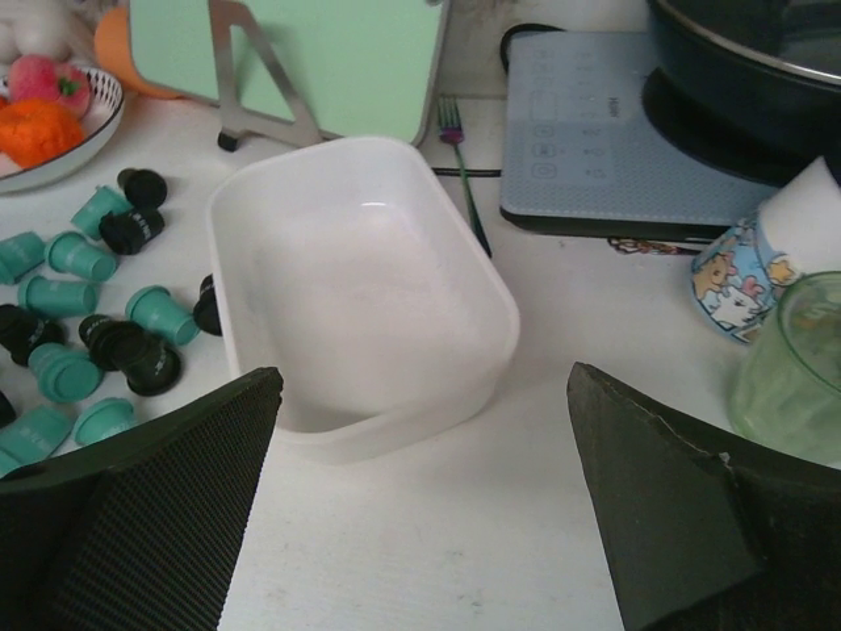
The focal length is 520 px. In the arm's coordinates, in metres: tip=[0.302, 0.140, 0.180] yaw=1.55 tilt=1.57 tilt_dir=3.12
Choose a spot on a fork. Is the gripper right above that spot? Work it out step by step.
Fork: at (451, 132)
Spot straight below the gripper: (443, 550)
Error right in the image: about 0.016 m
Error up in the image: about 0.378 m
Image right, in the arm's axes = (cos(yaw), sin(yaw)) = (cos(1.55), sin(1.55)) = (0.021, 1.000)
Image up, in the arm's axes = (-sin(yaw), cos(yaw)) = (-1.000, 0.021)
Move = error right * image right + error up * image up = 0.016 * (0.021, 1.000) + 0.378 * (-1.000, 0.021) = (-0.378, 0.024) m
Target = tip + move = (0.302, 0.140) + (-0.378, 0.024) = (-0.076, 0.164) m
Length of the move = sqrt((-0.378)^2 + 0.024^2) = 0.379 m
Lined up (within 0.02 m)? 0.379 >= 0.02, so no
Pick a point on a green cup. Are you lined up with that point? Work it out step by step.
Green cup: at (68, 253)
Spot straight below the gripper: (443, 550)
Error right in the image: about -0.285 m
Error up in the image: about 0.212 m
Image right, in the arm's axes = (cos(yaw), sin(yaw)) = (cos(1.55), sin(1.55)) = (0.021, 1.000)
Image up, in the arm's axes = (-sin(yaw), cos(yaw)) = (-1.000, 0.021)
Move = error right * image right + error up * image up = -0.285 * (0.021, 1.000) + 0.212 * (-1.000, 0.021) = (-0.218, -0.281) m
Target = tip + move = (0.302, 0.140) + (-0.218, -0.281) = (0.084, -0.141) m
Length of the move = sqrt((-0.218)^2 + (-0.281)^2) = 0.356 m
Lined up (within 0.02 m)? 0.356 >= 0.02, so no
